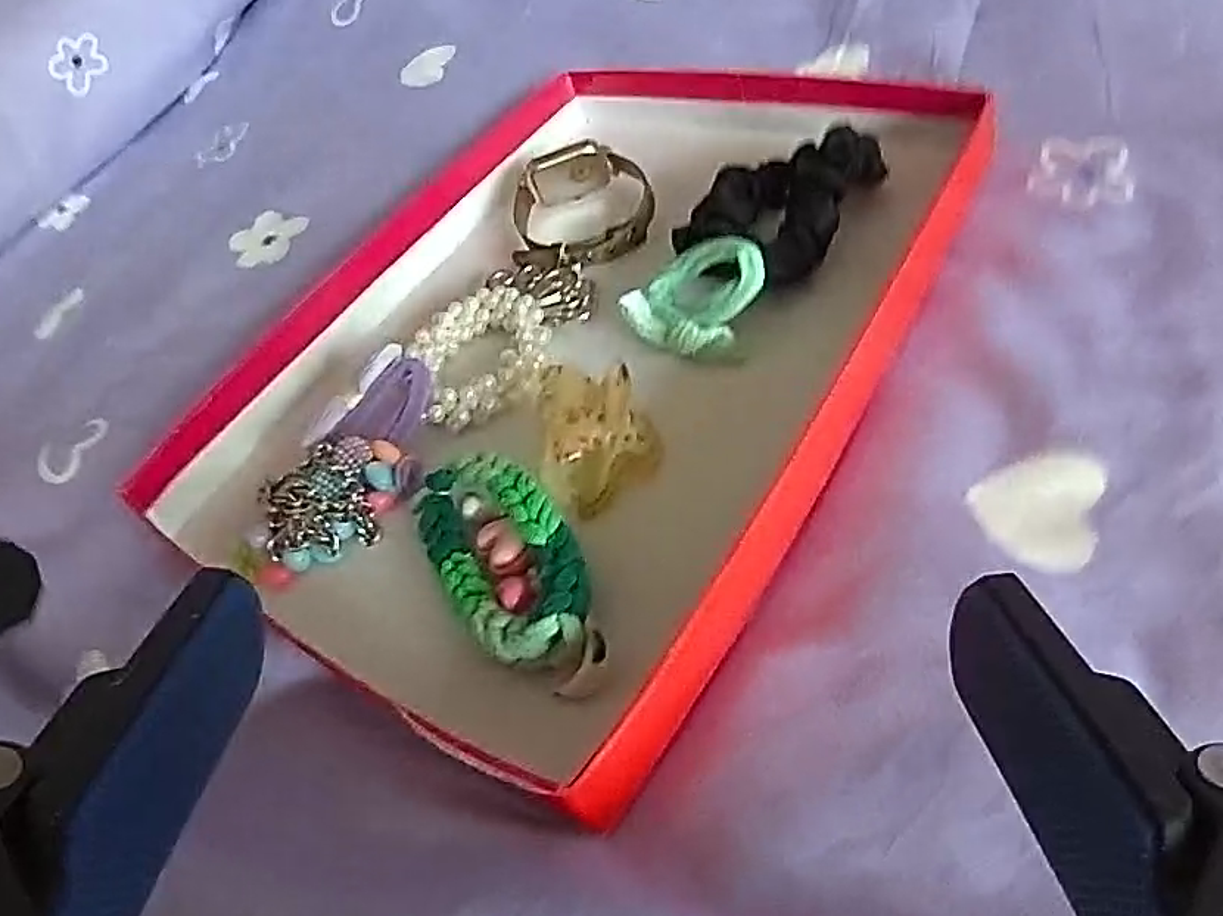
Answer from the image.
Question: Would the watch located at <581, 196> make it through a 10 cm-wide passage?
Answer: yes

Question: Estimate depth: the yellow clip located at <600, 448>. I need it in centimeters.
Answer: 25 cm from the camera.

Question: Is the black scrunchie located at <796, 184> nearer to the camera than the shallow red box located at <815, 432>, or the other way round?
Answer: The nearer one is the shallow red box.

